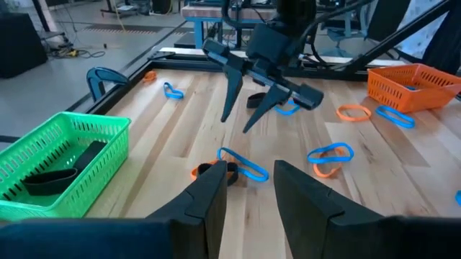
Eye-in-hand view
Prompt: Question for the scene: gripper goes 400 millimeters ahead in its facing direction — is the green basket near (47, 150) still beyond it? Answer yes or no.
Response: no

Prompt: Looking at the gripper, is the green basket off to its left or its right?
Response: left

